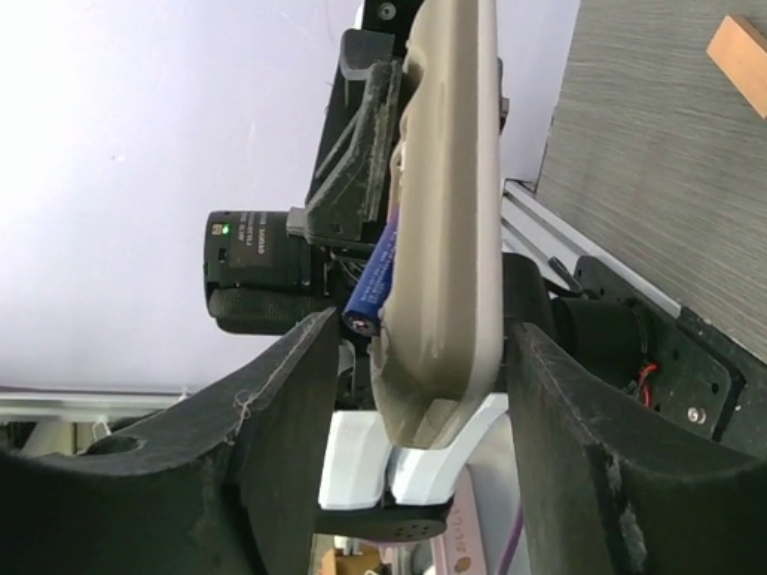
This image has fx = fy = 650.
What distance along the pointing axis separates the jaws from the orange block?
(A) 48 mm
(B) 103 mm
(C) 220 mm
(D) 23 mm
(C)
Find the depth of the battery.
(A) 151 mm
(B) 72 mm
(A)
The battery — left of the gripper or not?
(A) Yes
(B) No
(A)
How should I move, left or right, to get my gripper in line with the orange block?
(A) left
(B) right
(B)
